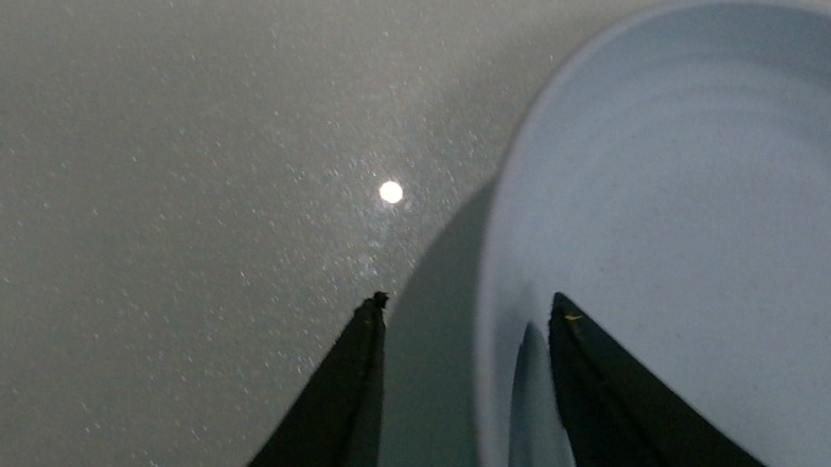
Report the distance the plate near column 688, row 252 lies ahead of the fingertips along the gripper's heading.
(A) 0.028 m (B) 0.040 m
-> (A) 0.028 m
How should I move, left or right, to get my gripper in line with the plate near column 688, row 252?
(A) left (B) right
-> (B) right
